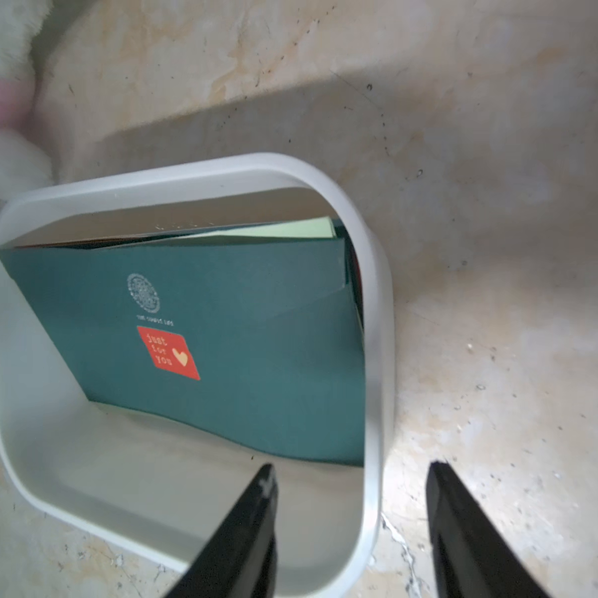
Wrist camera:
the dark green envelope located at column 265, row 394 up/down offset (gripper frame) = Down 2.4 cm
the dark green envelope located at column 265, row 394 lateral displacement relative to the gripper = Left 3.7 cm
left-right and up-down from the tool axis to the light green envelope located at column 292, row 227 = Left 1.8 cm, up 5.3 cm
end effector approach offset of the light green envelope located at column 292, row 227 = 5.5 cm
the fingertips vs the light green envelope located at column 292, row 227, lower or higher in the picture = Lower
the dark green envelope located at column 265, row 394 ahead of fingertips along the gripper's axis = 6.0 cm
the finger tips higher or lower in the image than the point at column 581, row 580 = Higher
